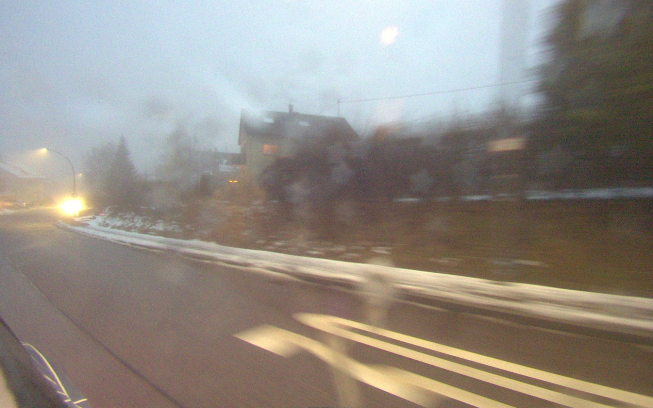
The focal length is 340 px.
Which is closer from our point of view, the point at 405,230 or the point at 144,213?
the point at 405,230

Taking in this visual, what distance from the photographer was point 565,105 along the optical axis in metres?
6.60

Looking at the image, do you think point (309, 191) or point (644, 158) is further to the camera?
point (309, 191)

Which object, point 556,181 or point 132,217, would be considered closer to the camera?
point 556,181

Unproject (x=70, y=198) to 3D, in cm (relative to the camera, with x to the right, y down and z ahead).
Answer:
(-2860, -52, 3875)

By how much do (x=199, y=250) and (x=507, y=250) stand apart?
29.1 feet

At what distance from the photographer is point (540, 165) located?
23.2 ft

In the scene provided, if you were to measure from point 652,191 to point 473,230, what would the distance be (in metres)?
3.10

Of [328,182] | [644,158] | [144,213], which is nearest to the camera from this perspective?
[644,158]

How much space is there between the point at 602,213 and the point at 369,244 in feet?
15.4

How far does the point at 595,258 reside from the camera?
572 centimetres

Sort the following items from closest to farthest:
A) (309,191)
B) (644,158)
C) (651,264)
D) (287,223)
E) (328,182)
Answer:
1. (651,264)
2. (644,158)
3. (328,182)
4. (287,223)
5. (309,191)

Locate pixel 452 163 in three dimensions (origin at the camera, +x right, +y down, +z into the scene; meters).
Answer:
(3.18, -0.93, 8.27)

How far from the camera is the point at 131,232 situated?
63.5 feet

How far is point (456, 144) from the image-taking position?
8.20 meters

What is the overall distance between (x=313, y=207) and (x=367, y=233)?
104 inches

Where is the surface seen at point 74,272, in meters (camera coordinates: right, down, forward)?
(-5.95, 1.63, 8.20)

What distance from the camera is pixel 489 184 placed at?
785cm

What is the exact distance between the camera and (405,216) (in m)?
8.85

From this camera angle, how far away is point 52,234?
2053 centimetres

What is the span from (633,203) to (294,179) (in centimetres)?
869

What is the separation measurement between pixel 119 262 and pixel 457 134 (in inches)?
381

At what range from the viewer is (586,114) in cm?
552
